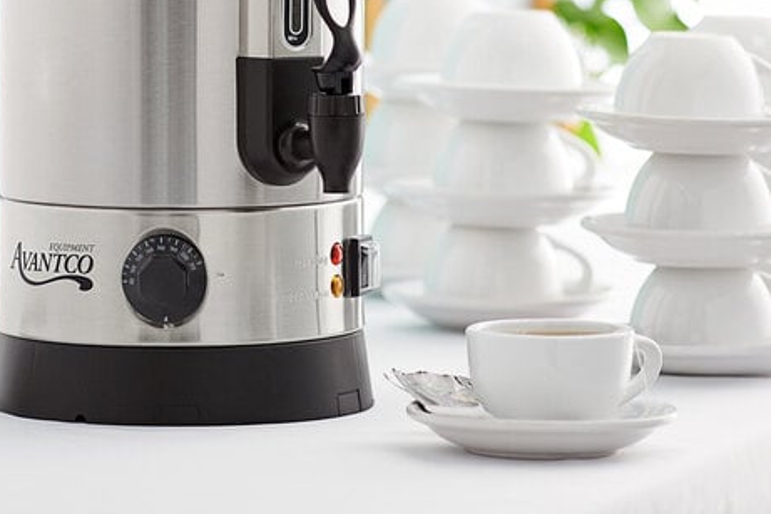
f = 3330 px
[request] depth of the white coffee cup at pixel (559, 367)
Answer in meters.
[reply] about 1.834 m
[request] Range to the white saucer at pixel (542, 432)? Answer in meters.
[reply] about 1.817 m
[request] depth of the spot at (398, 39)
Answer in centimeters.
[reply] about 245.7 cm
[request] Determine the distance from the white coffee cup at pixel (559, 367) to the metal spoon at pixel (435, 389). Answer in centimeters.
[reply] about 11.0 cm
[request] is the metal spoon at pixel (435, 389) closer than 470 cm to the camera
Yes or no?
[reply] yes
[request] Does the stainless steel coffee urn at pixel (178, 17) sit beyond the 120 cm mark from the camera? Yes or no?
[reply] yes
